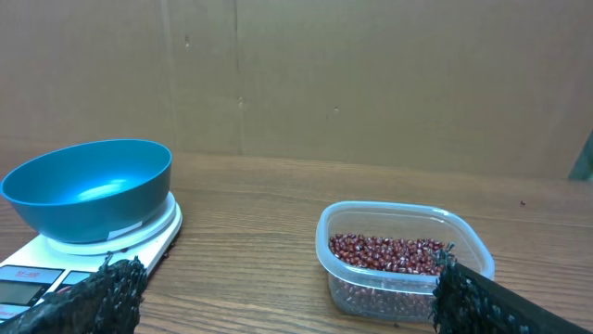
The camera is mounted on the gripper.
Say whether the blue bowl at (89,186) appears up or down from the white scale at (56,255) in the image.
up
Does the white scale at (56,255) appear to the left of the jaws? True or false?
true
Determine whether the gripper fingers lie to the left or right of the blue bowl at (89,186) in image coordinates.
right
